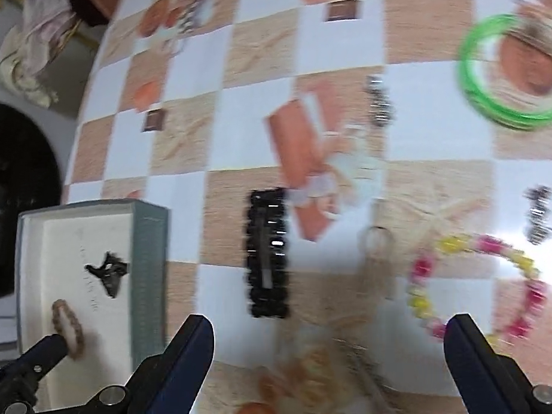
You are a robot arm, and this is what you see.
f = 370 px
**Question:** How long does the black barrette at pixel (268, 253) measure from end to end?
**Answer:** About 8.0 centimetres.

